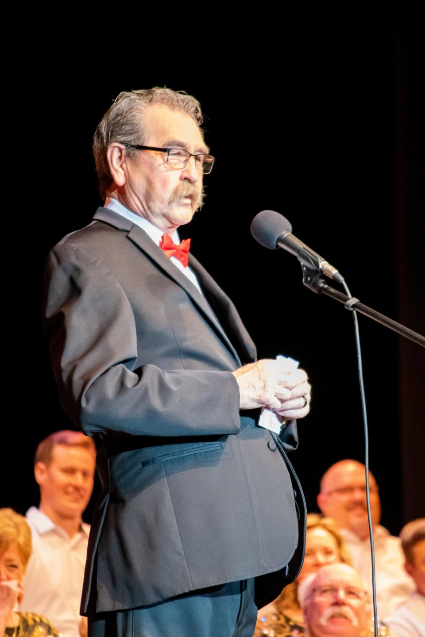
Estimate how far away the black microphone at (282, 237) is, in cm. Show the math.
Edge pixels: (250, 231), (340, 276)
Physical size across the view: about 22.0 cm
Size in the image = sqrt((340 - 250)^2 + (276 - 231)^2) = 101 px
Focal length: about 1500 px
Depth = focal length * physical size / size in the image = 1500 * 22.0 / 101 = 326.7 cm
